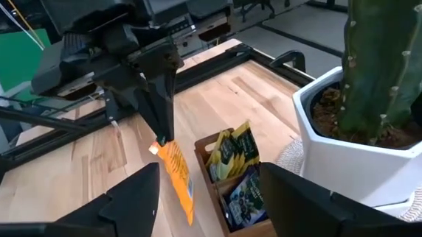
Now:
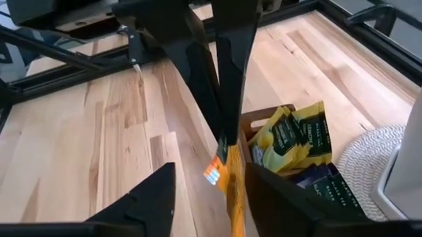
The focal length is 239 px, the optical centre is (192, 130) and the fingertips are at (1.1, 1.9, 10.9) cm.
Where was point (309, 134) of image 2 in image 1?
[243, 145]
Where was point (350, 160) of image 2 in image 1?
[284, 162]
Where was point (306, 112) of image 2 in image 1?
[239, 130]
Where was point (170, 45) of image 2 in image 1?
[124, 91]
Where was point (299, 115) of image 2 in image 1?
[236, 134]
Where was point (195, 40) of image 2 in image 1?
[137, 87]
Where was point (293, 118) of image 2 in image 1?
[232, 137]
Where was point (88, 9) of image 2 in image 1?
[76, 81]
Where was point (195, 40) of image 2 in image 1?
[137, 86]
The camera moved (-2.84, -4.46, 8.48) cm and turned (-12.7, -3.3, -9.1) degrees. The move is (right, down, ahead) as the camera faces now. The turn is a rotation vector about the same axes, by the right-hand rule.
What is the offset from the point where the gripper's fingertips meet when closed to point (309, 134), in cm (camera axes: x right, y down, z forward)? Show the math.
Match in image 1: (243, 145)
Lens distortion: small
Without the rotation = (243, 145) rotated by (12.7, 3.3, 9.1) degrees = (259, 101)
Disparity in x = 259 − 309 = -50 px
Pixels from centre = 259 − 192 = 67 px
Depth = (focal length × move right − pixels from centre × move ahead) / disparity = (239 × (-2.84) − 67 × 8.48) / (-50) = (-678.76 − 568.16) / (-50) = -1246.92 / (-50) = 24.9 cm
Right of the camera = (x − centre x) × depth / focal length = (309 − 192) × 24.9 / 239 = 12.2 cm
Down from the camera = (y − centre y) × depth / focal length = (134 − 130) × 24.9 / 239 = 0.4 cm
Offset = (right, down, depth) − fingertips = (12.2, 0.4, 24.9) − (1.1, 1.9, 10.9) = (11.1, -1.5, 14.0) cm
Would closing now pinch that exact spot? no
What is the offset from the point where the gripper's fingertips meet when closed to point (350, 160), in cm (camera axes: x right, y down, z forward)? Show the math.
Match in image 1: (284, 162)
Lens distortion: small
Without the rotation = (284, 162) rotated by (12.7, 3.3, 9.1) degrees = (297, 125)
Disparity in x = 297 − 350 = -53 px
Pixels from centre = 297 − 192 = 105 px
Depth = (focal length × move right − pixels from centre × move ahead) / disparity = (239 × (-2.84) − 105 × 8.48) / (-53) = (-678.76 − 890.4) / (-53) = -1569.16 / (-53) = 29.6 cm
Right of the camera ≈ 19.8 cm
Down from the camera ≈ 3.8 cm
Offset = (right, down, depth) − fingertips = (19.8, 3.8, 29.6) − (1.1, 1.9, 10.9) = (18.7, 1.9, 18.7) cm
Would closing now pinch that exact spot? no
